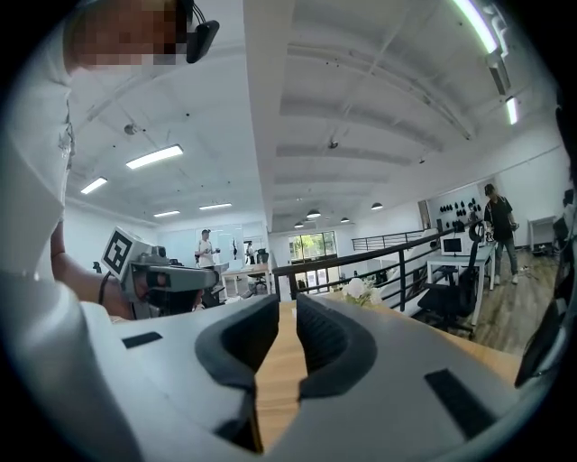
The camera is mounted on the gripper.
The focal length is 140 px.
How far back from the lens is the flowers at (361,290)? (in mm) Its depth is about 433 millimeters.
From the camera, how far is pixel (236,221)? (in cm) Depth: 565.0 centimeters.
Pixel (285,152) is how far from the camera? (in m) 3.453 meters.
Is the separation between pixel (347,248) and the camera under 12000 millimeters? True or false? True
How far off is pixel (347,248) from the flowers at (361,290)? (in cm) Somewhere around 747.1 centimeters.
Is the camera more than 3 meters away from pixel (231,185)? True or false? True
